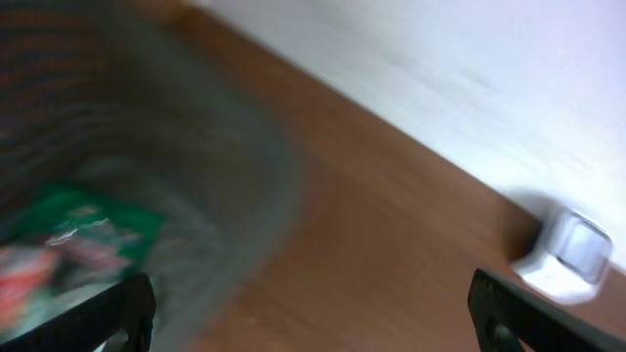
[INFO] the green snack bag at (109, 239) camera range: 16.0 inches
